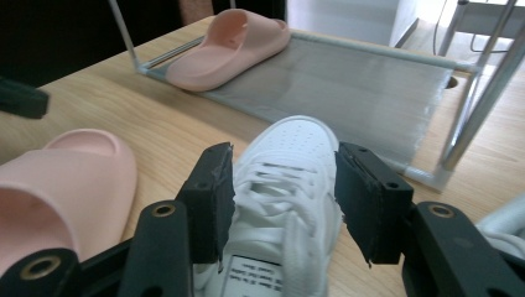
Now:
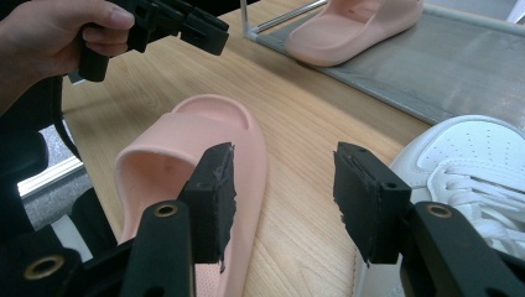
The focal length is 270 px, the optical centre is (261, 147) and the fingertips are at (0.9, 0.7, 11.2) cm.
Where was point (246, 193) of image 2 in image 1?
[104, 212]
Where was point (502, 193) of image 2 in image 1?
[280, 172]
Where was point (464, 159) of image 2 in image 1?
[271, 150]
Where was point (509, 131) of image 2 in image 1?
[315, 125]
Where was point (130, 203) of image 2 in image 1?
out of view
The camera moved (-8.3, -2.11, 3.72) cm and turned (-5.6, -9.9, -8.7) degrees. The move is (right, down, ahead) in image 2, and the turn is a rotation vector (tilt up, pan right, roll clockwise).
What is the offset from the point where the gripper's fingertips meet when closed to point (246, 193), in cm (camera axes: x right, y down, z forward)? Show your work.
Same point in image 1: (104, 212)
Lens distortion: small
Corrected for the turn = (104, 212) rotated by (5.6, 9.9, 8.7) degrees = (158, 162)
Shift in x = 158 - 246 = -88 px
Pixels from centre = 158 - 261 = -103 px
Depth = (focal length * move right - pixels from centre * move ahead) / shift = (270 * (-8.3) - (-103) * 3.72) / (-88) = (-2241 - (-383.16)) / (-88) = -1857.84 / (-88) = 21.1 cm
Right of the camera = (x - centre x) * depth / focal length = (246 - 261) * 21.1 / 270 = -1.2 cm
Down from the camera = (y - centre y) * depth / focal length = (193 - 147) * 21.1 / 270 = 3.6 cm
Offset = (right, down, depth) - fingertips = (-1.2, 3.6, 21.1) - (0.9, 0.7, 11.2) = (-2.1, 2.9, 9.9) cm
Is that point where the fingertips would close? no
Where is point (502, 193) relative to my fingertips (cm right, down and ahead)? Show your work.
Same point in image 1: (280, 172)
Lens distortion: small
Corrected for the turn = (280, 172) rotated by (5.6, 9.9, 8.7) degrees = (325, 152)
Shift in x = 325 - 502 = -177 px
Pixels from centre = 325 - 261 = 64 px
Depth = (focal length * move right - pixels from centre * move ahead) / shift = (270 * (-8.3) - 64 * 3.72) / (-177) = (-2241 - 238.08) / (-177) = -2479.08 / (-177) = 14.0 cm
Right of the camera = (x - centre x) * depth / focal length = (502 - 261) * 14.0 / 270 = 12.5 cm
Down from the camera = (y - centre y) * depth / focal length = (193 - 147) * 14.0 / 270 = 2.4 cm
Offset = (right, down, depth) - fingertips = (12.5, 2.4, 14.0) - (0.9, 0.7, 11.2) = (11.6, 1.7, 2.8) cm
Is that point where the fingertips would close? no
